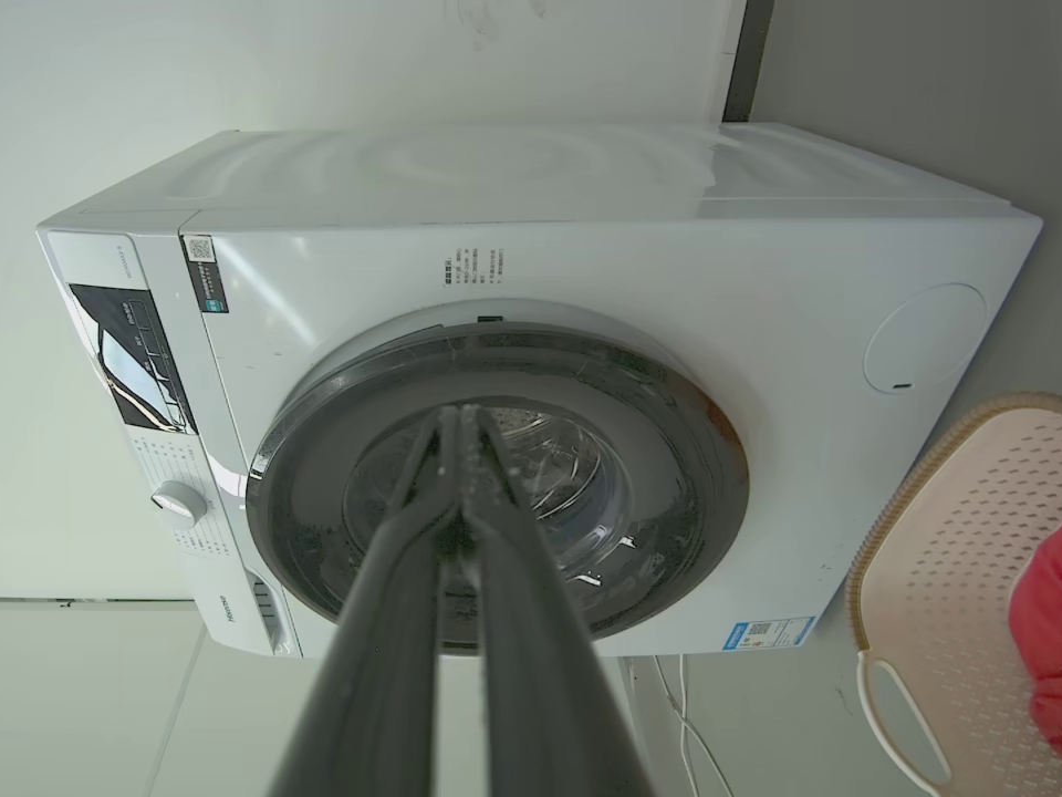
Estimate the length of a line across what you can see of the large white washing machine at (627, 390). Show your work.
True size: about 83.8 cm
Opposite edges: (111, 392), (953, 389)
Size in the image = sqrt((953 - 111)^2 + (392 - 389)^2) = 842 px
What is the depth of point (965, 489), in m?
0.43
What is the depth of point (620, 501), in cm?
59.7
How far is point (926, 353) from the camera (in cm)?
50.7
